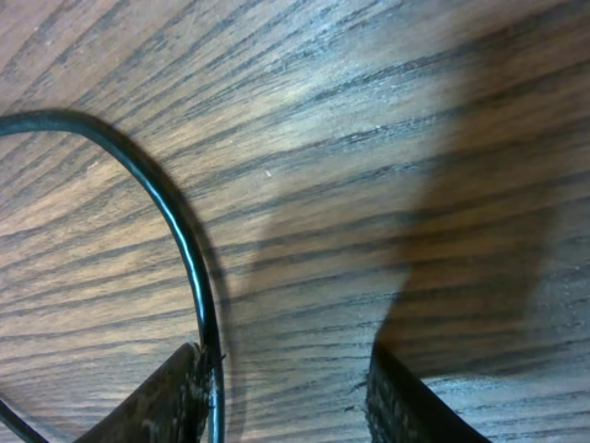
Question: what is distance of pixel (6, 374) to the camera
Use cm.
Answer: 15.9 centimeters

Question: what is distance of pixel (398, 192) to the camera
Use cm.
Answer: 8.0 centimeters

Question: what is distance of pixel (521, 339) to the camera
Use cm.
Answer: 8.4 centimeters

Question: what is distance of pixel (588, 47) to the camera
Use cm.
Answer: 6.2 centimeters

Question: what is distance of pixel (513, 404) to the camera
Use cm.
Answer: 9.0 centimeters

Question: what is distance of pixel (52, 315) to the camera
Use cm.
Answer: 13.4 centimeters

